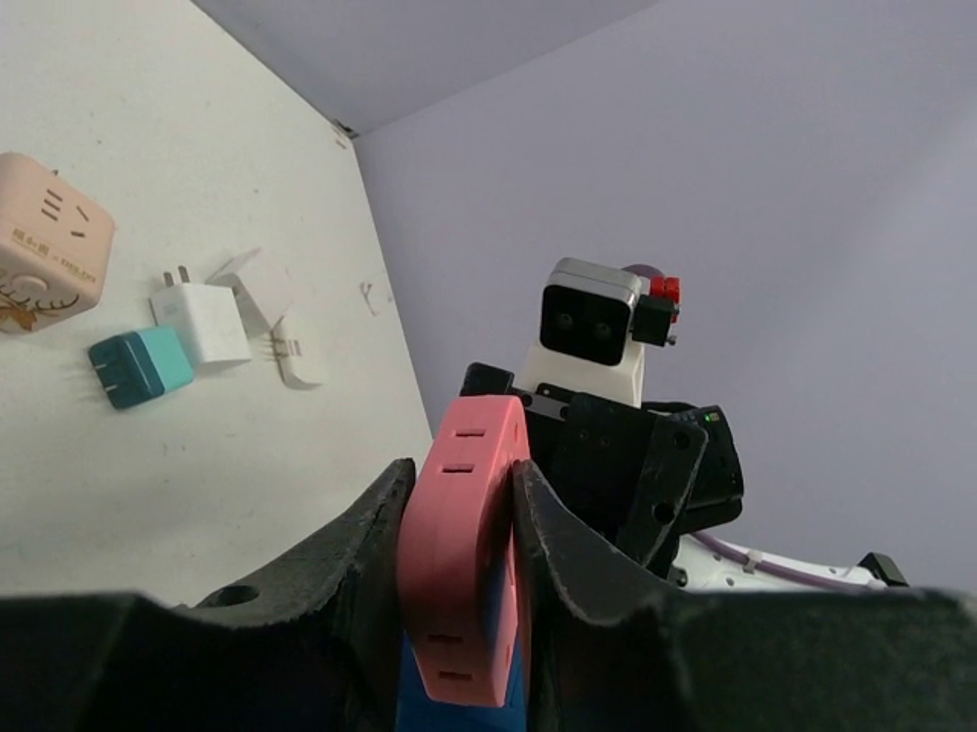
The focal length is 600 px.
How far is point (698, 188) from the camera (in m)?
0.80
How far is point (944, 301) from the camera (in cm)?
71.9
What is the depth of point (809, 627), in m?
0.03
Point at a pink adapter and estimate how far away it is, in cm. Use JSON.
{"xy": [455, 552], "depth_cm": 11.0}
